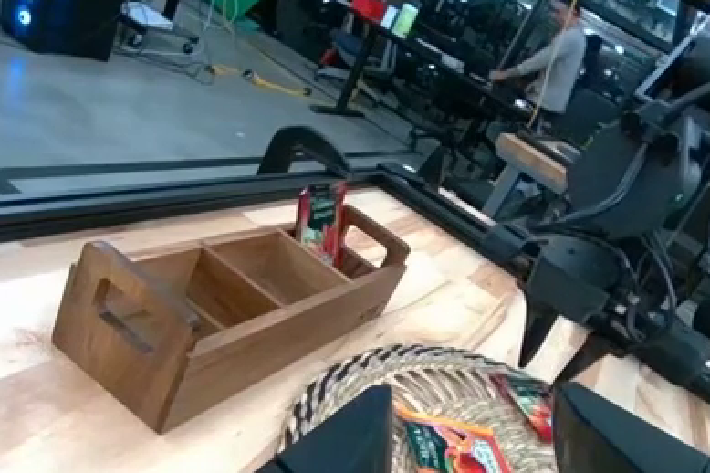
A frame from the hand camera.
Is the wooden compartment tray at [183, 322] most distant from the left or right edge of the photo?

right

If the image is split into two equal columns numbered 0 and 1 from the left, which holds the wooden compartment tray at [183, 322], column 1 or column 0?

column 0

